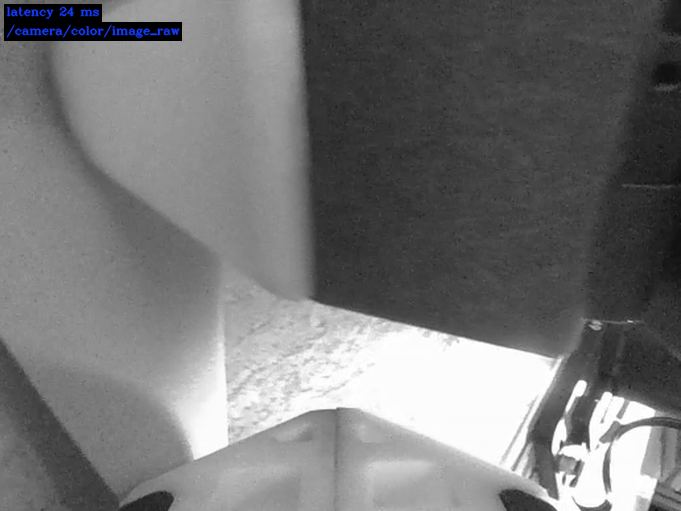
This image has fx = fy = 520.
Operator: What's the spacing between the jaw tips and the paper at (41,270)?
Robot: 56 mm
